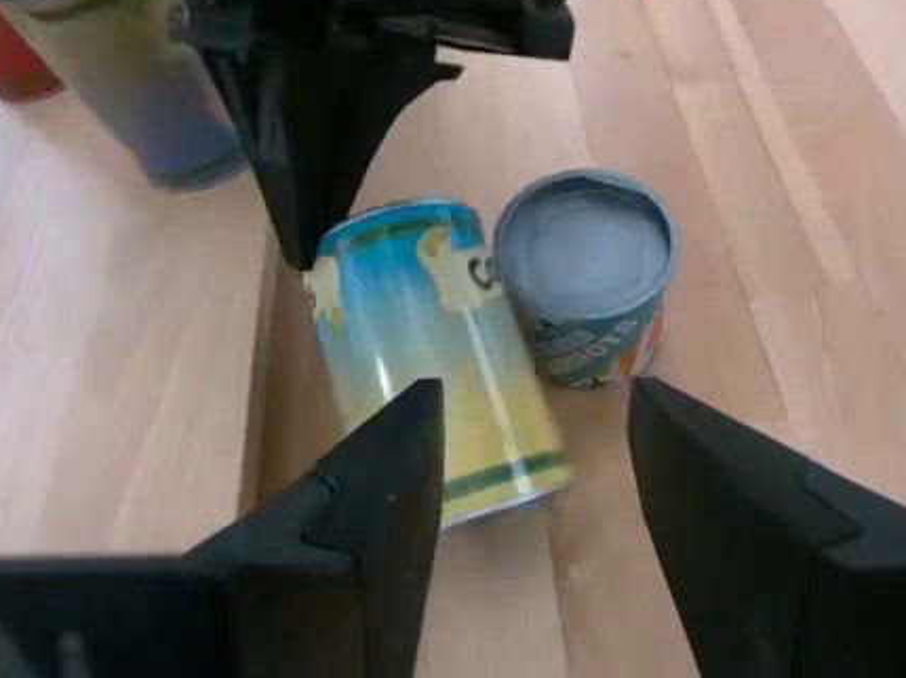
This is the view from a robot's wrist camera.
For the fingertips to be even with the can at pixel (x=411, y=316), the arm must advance 4 inches.
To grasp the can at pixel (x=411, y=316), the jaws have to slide left.
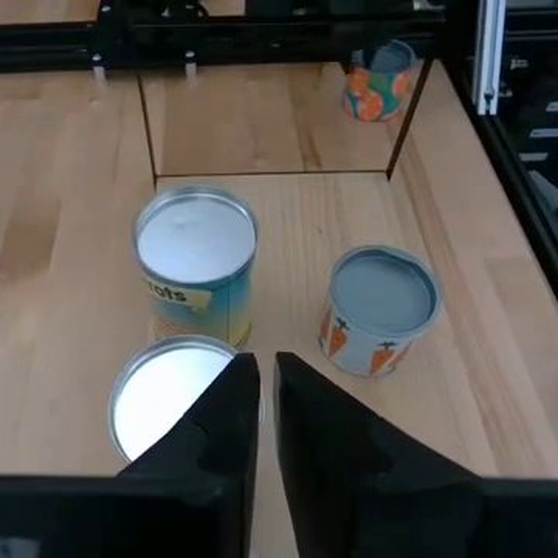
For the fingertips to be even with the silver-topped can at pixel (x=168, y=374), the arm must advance 4 inches.
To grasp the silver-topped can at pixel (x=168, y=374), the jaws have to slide left.
